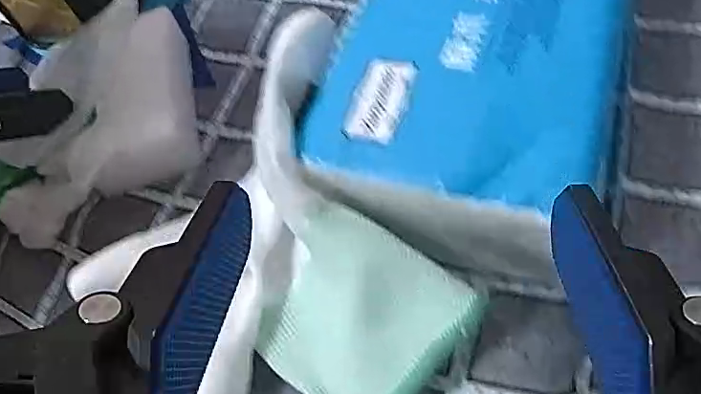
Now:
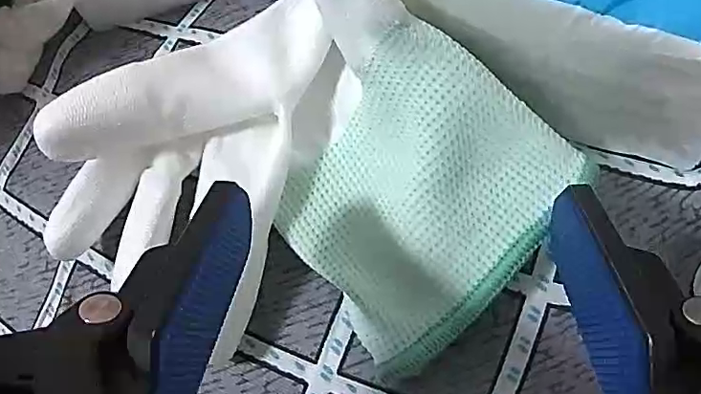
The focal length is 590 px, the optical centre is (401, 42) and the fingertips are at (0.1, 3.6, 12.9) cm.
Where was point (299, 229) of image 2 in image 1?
[274, 352]
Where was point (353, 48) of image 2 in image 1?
[296, 224]
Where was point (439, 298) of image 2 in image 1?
out of view
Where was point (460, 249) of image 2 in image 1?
[387, 362]
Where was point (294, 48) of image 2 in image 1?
[258, 219]
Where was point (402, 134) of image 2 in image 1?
[340, 282]
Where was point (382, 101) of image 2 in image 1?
[322, 260]
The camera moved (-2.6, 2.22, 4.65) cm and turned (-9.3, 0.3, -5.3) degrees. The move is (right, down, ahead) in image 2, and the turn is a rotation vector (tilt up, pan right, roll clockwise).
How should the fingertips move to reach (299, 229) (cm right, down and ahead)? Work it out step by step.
In image 1: (274, 352)
Lens distortion: too large to triangulate
Depth by eye ≈ 14.0 cm
Right of the camera ≈ -2.5 cm
Down from the camera ≈ 4.6 cm
From the fingertips = (right, down, depth) − fingertips = (-2.5, 4.6, 14.0) − (0.1, 3.6, 12.9) = (-2.6, 1.0, 1.1) cm
If I closed now, would that point be between the fingertips? maybe
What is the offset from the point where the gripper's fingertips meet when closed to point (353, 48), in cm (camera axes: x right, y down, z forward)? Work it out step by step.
In image 1: (296, 224)
Lens distortion: too large to triangulate
Depth by eye ≈ 13.1 cm
Right of the camera = (x − centre x) × depth ÷ focal length = (353 − 401) × 13.1 ÷ 590 = -1.1 cm
Down from the camera = (y − centre y) × depth ÷ focal length = (48 − 42) × 13.1 ÷ 590 = 0.1 cm
From the fingertips = (right, down, depth) − fingertips = (-1.1, 0.1, 13.1) − (0.1, 3.6, 12.9) = (-1.2, -3.5, 0.2) cm
If I closed now, would that point be between the fingertips? no
